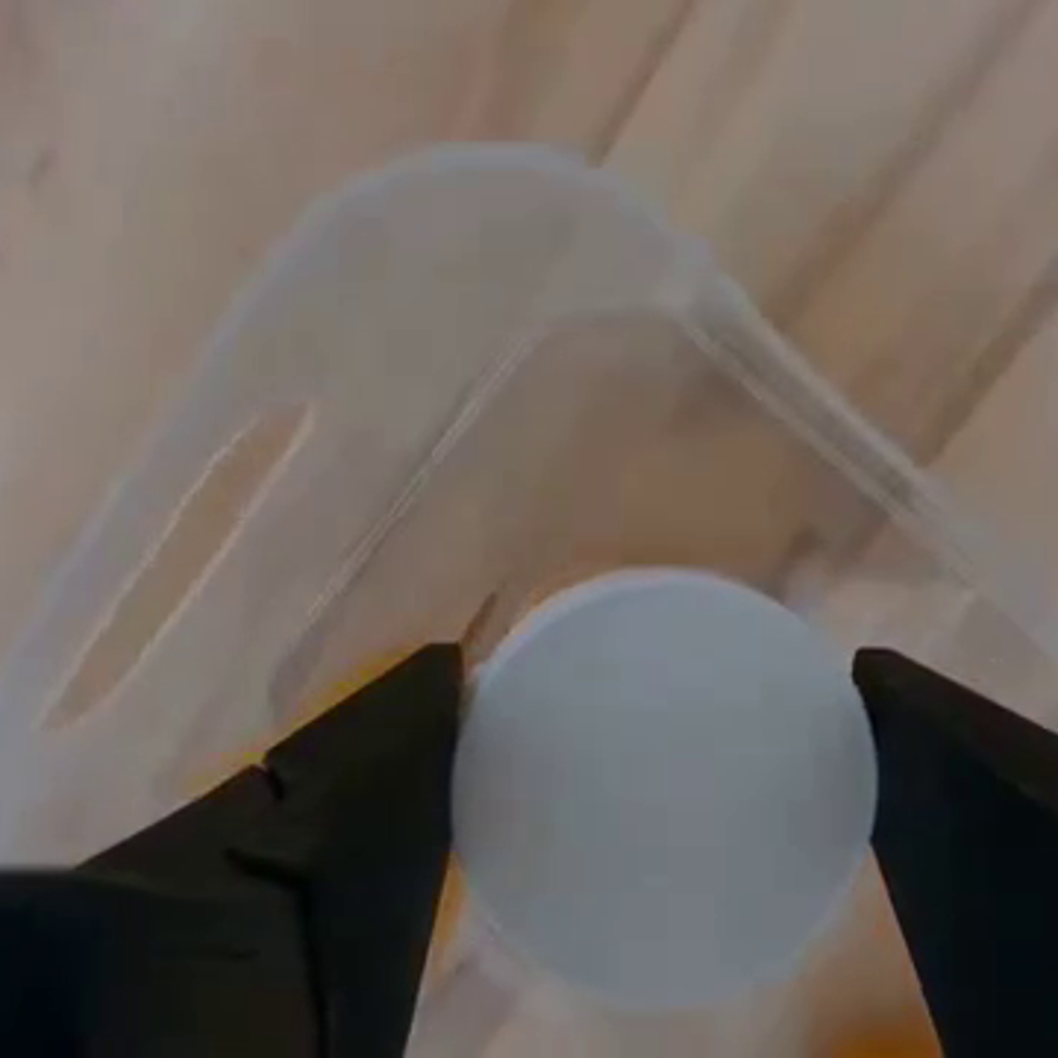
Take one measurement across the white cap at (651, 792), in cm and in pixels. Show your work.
Real size ~ 4.0 cm
Endpoints: (454, 792), (874, 792)
Apparent size = 874 - 454 = 420 px
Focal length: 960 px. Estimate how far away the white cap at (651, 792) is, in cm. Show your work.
Distance = focal length * real size / apparent size = 960 * 4.0 / 420 = 9.1 cm
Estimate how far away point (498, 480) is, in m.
0.162
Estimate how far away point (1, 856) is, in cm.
19.8
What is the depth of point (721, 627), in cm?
9.0
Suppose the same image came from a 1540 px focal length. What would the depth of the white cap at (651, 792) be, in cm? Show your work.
Distance = focal length * real size / apparent size = 1540 * 4.0 / 420 = 14.7 cm
